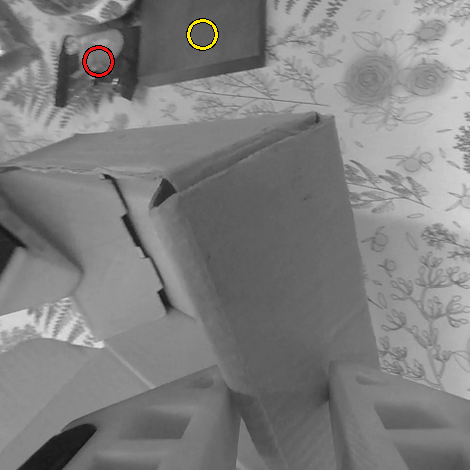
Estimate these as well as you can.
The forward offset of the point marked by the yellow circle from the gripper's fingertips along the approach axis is 30.9 centimeters.
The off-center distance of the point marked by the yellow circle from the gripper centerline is 6.7 centimeters left.
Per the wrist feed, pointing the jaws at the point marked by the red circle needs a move up.
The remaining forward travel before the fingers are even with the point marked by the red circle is 32.2 centimeters.
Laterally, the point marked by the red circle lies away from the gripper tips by 16.9 centimeters left.
